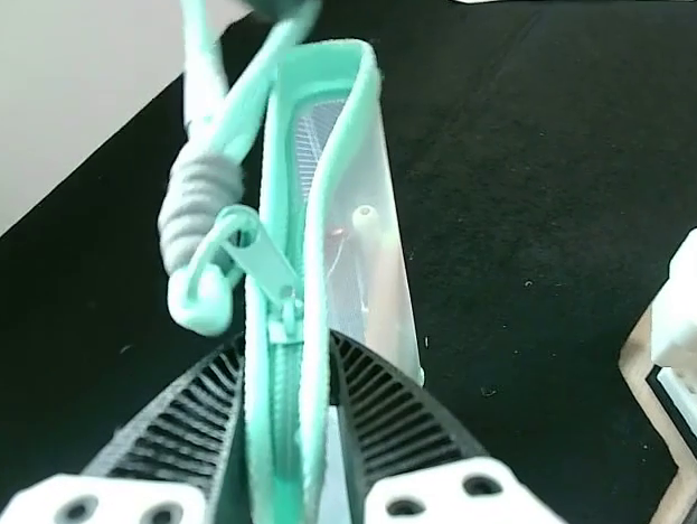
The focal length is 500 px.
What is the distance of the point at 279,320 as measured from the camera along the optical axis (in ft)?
0.407

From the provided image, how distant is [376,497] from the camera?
7.7 centimetres

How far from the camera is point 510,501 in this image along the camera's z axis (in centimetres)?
7.5

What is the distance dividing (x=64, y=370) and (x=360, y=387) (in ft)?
1.447

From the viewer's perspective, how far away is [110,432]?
1.503ft

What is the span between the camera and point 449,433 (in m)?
0.093

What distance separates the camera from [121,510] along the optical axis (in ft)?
0.237

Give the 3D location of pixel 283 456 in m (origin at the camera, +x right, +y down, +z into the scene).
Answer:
(-0.014, 0.043, 0.113)

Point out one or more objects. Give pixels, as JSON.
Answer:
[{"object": "grey wrap", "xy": [192, 209]}]

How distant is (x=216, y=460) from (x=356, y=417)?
2.7cm

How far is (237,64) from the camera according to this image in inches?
22.47

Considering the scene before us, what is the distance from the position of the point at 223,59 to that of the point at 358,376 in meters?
0.537

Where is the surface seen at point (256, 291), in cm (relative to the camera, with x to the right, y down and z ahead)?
(-2.2, 0.7, 12.3)

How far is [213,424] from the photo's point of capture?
0.098m

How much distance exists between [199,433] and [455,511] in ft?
0.159
